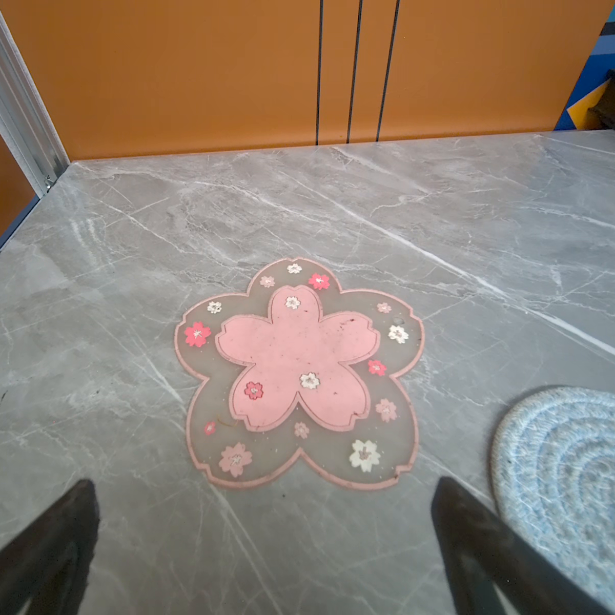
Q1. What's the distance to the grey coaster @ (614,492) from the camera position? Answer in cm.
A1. 14.9

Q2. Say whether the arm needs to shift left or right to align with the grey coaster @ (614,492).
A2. right

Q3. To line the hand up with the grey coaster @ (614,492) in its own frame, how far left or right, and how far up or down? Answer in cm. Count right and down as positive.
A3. [15.0, 4.8]

